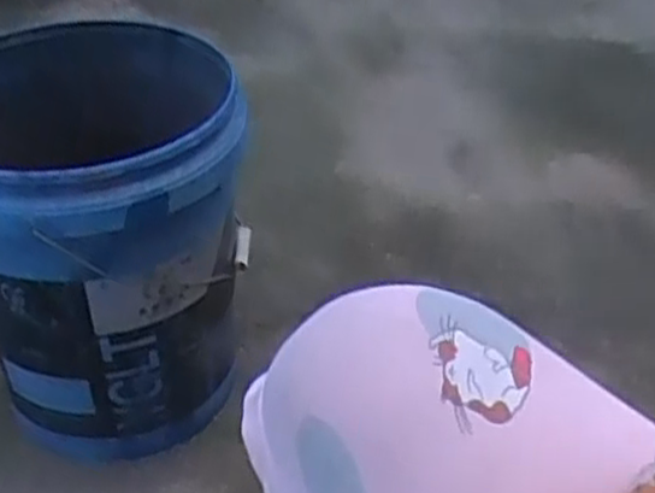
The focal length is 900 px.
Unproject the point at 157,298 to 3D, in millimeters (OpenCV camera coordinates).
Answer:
(-160, 48, 837)

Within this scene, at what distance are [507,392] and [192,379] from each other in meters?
0.622

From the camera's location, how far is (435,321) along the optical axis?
0.383m

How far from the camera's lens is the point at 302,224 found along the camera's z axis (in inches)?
50.18

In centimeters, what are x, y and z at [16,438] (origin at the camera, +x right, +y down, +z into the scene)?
(-34.4, 21.2, 97.2)

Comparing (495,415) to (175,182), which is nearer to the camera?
(495,415)

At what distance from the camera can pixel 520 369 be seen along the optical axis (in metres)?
0.379

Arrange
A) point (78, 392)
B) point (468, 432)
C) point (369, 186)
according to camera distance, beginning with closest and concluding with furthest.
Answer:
point (468, 432) → point (78, 392) → point (369, 186)

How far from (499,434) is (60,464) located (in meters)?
0.697

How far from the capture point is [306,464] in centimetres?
38.7

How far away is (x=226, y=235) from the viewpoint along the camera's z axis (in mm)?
930

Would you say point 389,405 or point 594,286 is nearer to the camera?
point 389,405

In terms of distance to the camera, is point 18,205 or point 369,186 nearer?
point 18,205

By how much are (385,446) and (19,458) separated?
27.75 inches

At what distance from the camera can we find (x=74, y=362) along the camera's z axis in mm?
861

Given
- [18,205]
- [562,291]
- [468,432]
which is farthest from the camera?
[562,291]

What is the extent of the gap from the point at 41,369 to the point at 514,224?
69.9 cm

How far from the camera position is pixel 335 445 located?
37.3 cm

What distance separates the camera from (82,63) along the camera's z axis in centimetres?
94.5

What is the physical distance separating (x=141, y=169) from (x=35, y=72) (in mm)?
272

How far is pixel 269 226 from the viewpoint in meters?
1.263

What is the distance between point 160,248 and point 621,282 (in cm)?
85.8

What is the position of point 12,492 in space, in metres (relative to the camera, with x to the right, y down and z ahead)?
(-0.333, 0.260, 0.926)
